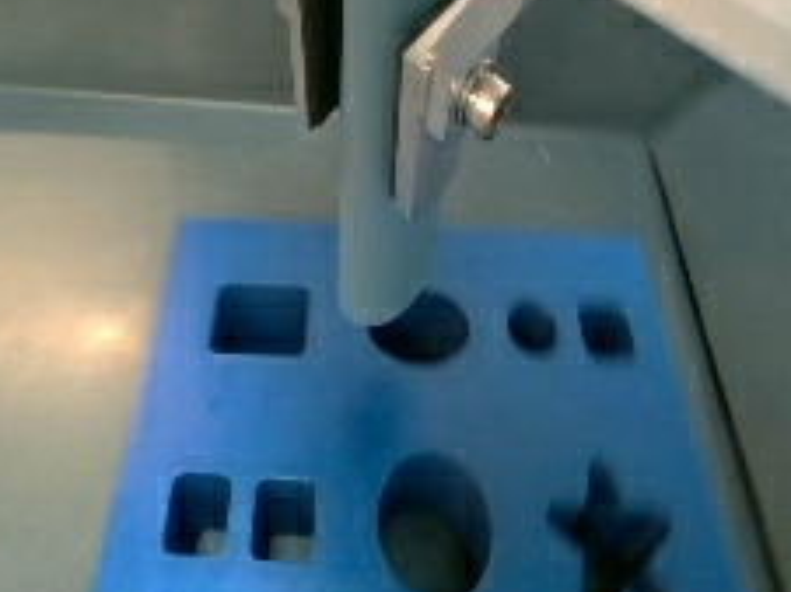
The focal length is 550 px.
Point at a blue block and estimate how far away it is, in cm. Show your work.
Pixel: (271, 446)
Opposite edges: (124, 460), (698, 460)
Size in the image = 698 - 124 = 574 px
Physical size: about 22.7 cm
Distance = focal length * physical size / size in the image = 550 * 22.7 / 574 = 21.8 cm
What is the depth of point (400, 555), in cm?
23.4
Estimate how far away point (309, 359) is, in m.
0.236
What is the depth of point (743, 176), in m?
0.301
